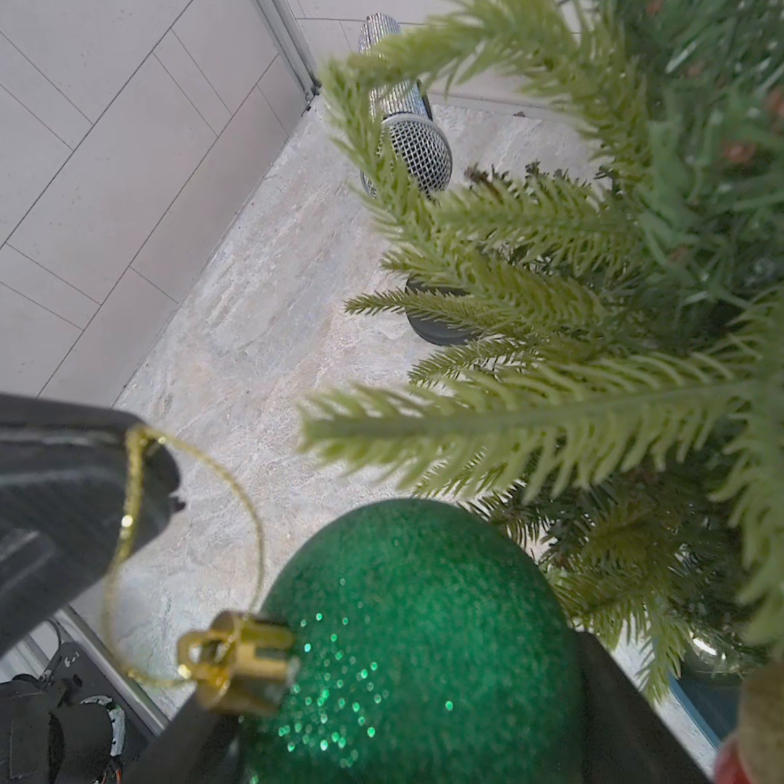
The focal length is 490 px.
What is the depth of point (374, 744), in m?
0.063
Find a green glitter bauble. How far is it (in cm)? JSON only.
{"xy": [436, 691], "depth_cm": 6.5}
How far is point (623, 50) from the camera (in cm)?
10.8
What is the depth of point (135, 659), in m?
0.487
